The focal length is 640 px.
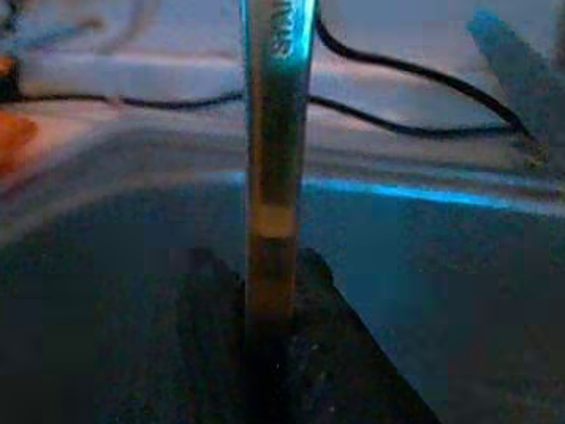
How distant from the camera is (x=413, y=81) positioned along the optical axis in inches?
15.54

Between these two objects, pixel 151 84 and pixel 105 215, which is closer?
pixel 105 215

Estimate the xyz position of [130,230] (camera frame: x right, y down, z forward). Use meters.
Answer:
(-0.085, 0.010, 0.347)

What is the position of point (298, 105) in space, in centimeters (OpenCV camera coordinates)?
(0.1, -1.1, 6.8)

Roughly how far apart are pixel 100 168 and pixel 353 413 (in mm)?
328

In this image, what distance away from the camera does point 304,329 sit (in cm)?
7.2

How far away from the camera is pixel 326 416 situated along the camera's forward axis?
2.44 inches

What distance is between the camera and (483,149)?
1.215ft

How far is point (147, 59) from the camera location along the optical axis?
0.46 meters

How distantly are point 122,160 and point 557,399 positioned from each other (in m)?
0.27

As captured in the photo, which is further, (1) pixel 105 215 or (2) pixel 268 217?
(1) pixel 105 215

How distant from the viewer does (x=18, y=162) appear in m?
0.36

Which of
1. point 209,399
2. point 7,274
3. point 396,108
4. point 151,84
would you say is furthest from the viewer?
point 151,84

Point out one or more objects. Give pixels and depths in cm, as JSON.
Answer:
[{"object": "stainless steel utensil", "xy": [277, 27], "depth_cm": 6.7}]

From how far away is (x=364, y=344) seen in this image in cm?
7.1

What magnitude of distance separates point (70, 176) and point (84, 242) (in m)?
0.05

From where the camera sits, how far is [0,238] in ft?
0.95

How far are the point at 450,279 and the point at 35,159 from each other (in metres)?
0.24
